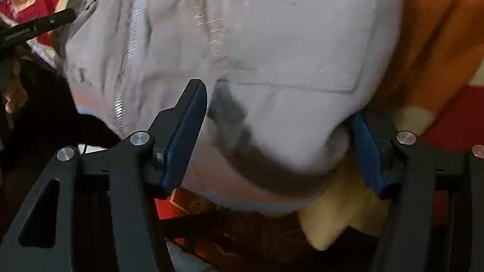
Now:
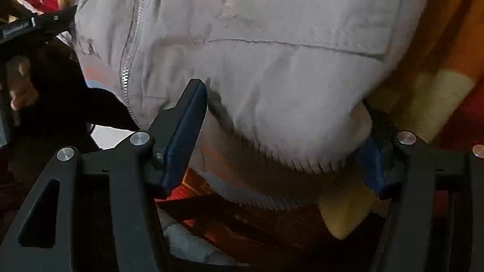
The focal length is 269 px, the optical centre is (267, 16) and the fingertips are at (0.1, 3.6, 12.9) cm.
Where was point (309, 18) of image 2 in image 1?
[289, 59]
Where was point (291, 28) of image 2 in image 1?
[273, 69]
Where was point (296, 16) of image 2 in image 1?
[277, 57]
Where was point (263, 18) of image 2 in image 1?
[247, 58]
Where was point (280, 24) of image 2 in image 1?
[262, 64]
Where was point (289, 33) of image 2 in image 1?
[270, 73]
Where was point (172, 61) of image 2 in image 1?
[163, 93]
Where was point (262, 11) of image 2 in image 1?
[246, 52]
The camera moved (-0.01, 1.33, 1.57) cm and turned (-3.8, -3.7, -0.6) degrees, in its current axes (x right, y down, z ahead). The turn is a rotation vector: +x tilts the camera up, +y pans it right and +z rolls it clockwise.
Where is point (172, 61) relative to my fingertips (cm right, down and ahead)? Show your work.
Match in image 1: (163, 93)
Lens distortion: too large to triangulate
Estimated depth ~ 16.2 cm
Right of the camera ~ -6.1 cm
Down from the camera ~ 2.8 cm
Offset = (right, down, depth) - fingertips = (-6.1, 2.8, 16.2) - (0.1, 3.6, 12.9) = (-6.2, -0.8, 3.3) cm
Between the fingers? no
